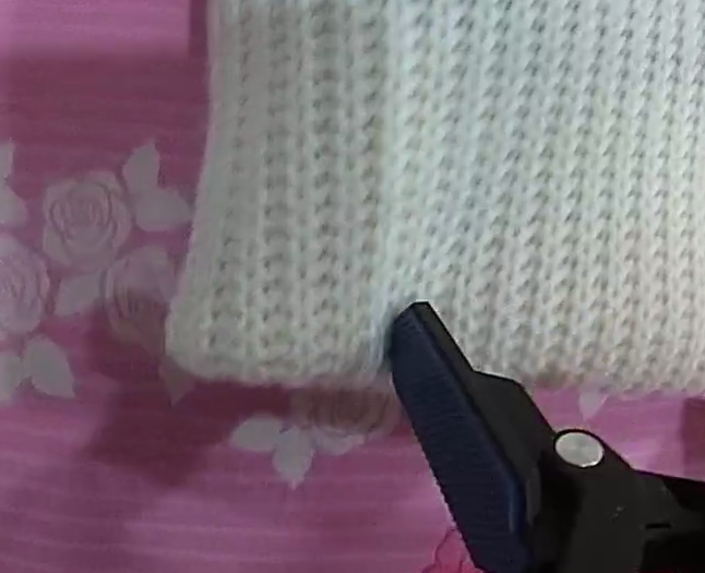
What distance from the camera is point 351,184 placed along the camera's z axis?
0.111 m

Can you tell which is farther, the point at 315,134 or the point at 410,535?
the point at 410,535

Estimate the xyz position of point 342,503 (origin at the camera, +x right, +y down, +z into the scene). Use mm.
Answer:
(0, 50, 148)

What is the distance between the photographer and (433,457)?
10.4cm

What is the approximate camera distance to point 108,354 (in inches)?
5.44

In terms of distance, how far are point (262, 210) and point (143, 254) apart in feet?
0.139

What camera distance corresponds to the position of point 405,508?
0.152 metres

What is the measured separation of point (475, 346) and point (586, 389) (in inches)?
1.16

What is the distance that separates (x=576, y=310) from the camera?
0.406 ft

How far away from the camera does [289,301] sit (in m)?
0.114

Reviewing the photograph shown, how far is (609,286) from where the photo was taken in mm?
124

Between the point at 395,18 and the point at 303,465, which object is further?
the point at 303,465

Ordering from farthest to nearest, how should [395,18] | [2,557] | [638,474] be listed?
[2,557] → [395,18] → [638,474]

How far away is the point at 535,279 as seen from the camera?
122 millimetres

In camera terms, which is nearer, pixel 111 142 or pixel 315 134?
pixel 315 134

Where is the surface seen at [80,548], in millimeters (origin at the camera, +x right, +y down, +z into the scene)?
(-56, 61, 133)

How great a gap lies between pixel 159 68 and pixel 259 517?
106 mm

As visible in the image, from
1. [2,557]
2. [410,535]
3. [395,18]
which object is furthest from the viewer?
[410,535]

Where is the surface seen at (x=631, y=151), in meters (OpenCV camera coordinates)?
(0.054, -0.022, 0.118)

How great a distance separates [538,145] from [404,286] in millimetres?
34

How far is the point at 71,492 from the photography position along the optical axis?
134mm

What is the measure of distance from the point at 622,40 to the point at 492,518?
8.3 cm
